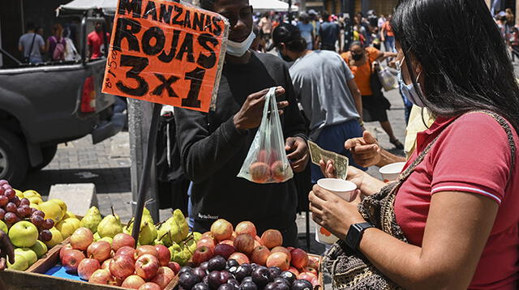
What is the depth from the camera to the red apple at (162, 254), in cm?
265.2
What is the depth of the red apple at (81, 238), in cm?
277.9
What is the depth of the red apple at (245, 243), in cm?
272.1
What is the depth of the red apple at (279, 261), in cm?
265.8
